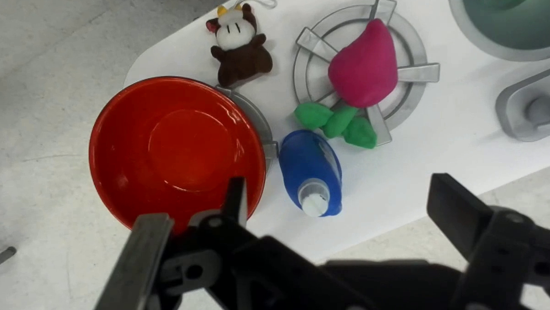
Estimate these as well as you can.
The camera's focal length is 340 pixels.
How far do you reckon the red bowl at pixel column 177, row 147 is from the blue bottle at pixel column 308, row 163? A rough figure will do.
0.15 meters

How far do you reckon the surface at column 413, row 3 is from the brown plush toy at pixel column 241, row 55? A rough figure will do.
0.17 meters

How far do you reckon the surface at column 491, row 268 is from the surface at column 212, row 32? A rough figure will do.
0.33 meters

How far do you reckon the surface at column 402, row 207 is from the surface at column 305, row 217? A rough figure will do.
0.11 meters

